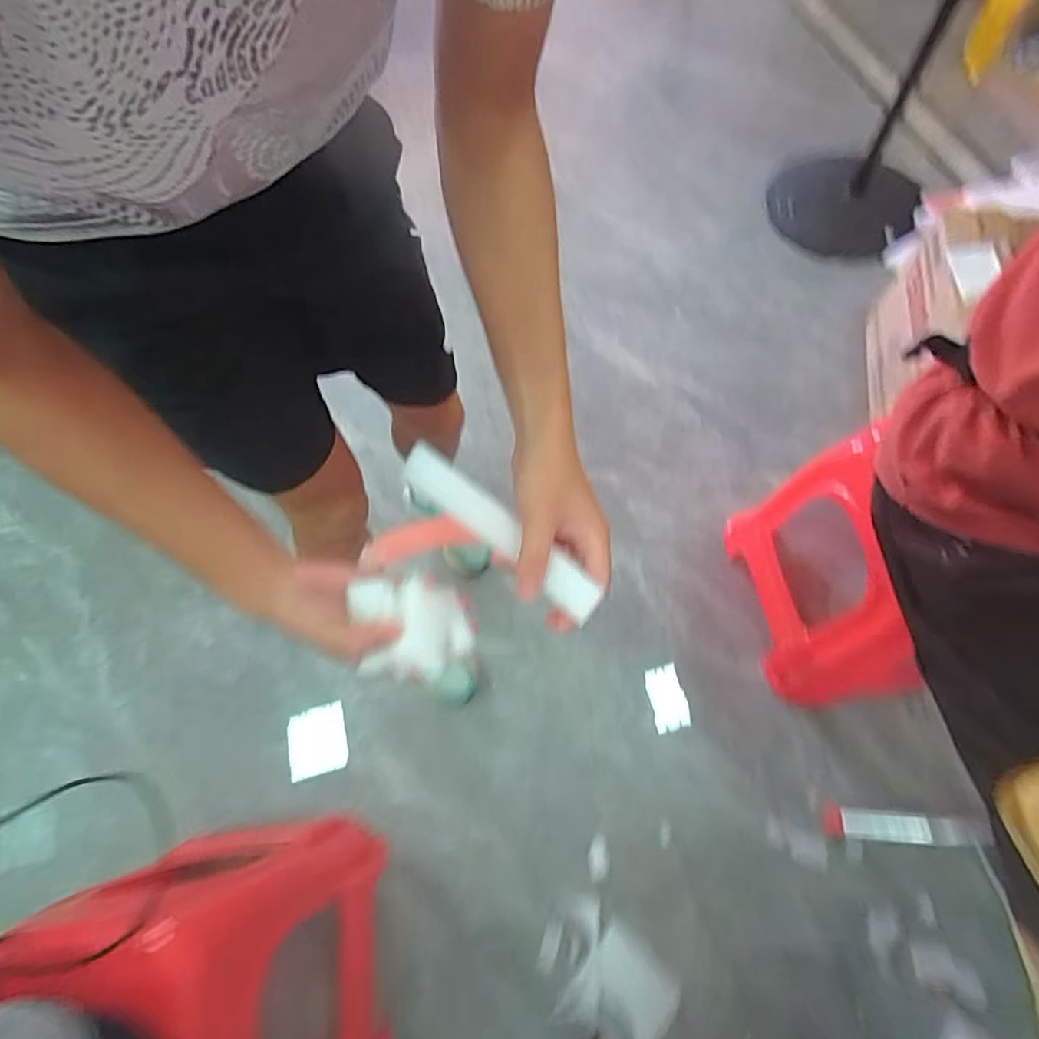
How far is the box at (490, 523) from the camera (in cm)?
41.5
